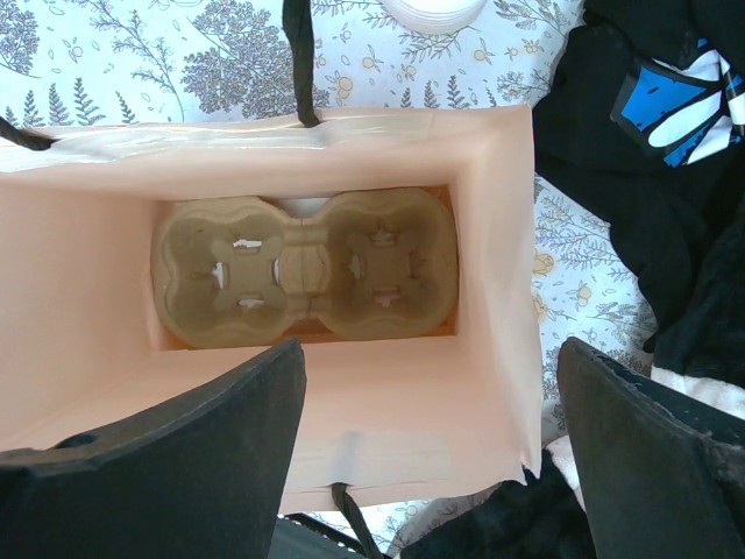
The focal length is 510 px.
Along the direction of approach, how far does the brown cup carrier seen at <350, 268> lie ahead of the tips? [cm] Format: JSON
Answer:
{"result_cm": 18.3}
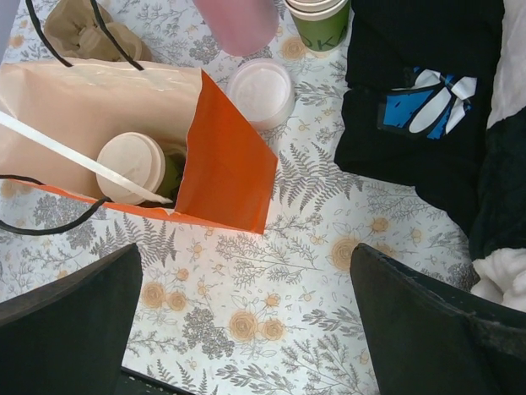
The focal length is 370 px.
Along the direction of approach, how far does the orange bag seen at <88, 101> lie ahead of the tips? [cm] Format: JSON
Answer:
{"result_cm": 27.8}
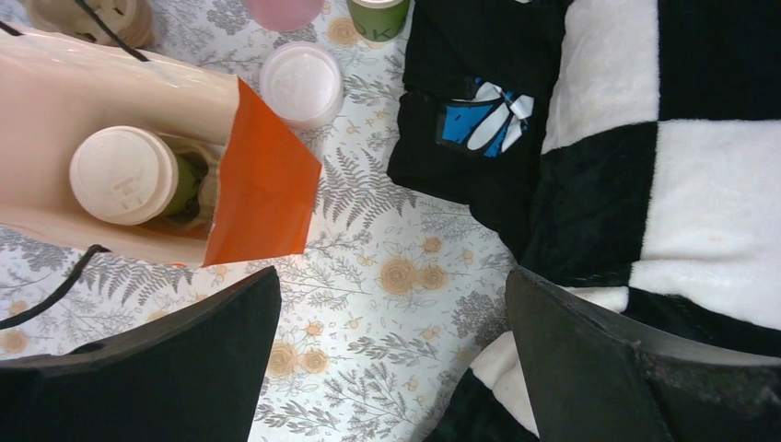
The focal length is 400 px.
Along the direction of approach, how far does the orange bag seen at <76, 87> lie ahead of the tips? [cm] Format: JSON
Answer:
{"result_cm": 21.5}
